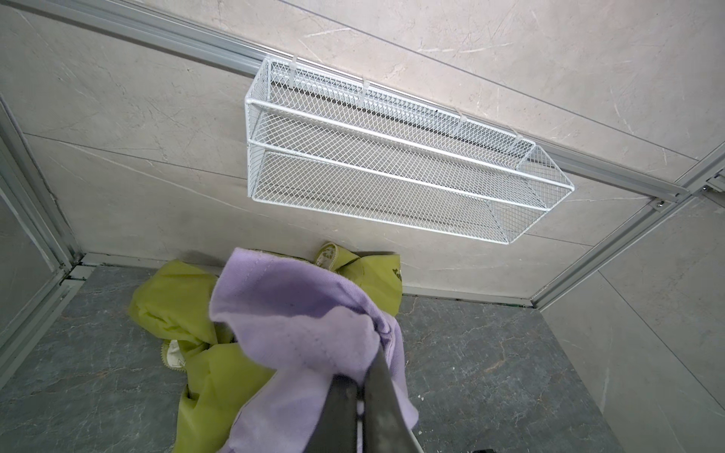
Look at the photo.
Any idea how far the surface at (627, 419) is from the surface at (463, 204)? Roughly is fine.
65 centimeters
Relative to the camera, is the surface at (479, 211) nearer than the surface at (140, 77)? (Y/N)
N
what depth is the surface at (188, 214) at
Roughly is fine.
48 centimeters
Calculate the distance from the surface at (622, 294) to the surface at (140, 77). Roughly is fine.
105 centimeters
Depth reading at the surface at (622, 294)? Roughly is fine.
63 centimeters
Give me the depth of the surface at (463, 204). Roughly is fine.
48 centimeters
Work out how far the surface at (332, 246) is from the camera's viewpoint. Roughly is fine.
54 centimeters
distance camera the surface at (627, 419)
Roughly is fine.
60 centimeters
